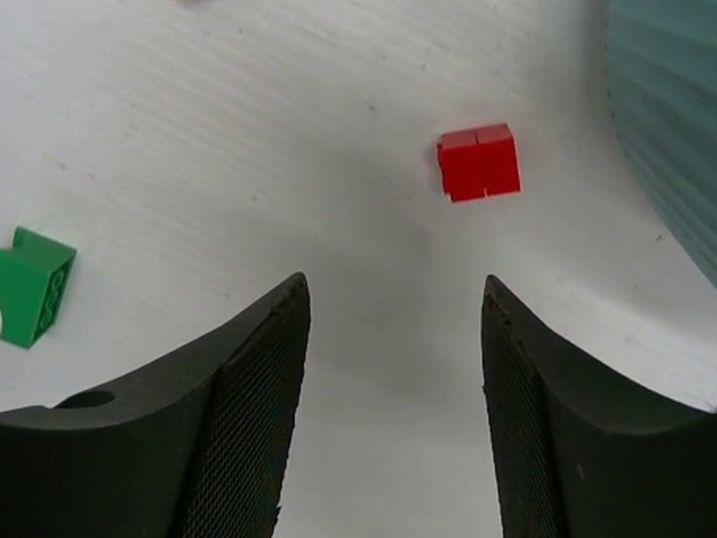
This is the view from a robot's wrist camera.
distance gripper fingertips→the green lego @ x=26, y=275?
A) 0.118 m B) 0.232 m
A)
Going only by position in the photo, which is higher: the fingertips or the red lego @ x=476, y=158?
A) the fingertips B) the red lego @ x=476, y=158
B)
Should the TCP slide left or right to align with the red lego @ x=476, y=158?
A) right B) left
A)
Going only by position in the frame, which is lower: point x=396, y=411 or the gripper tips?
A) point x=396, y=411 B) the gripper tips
A)
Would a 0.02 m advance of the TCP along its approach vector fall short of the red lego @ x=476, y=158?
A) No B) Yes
B)
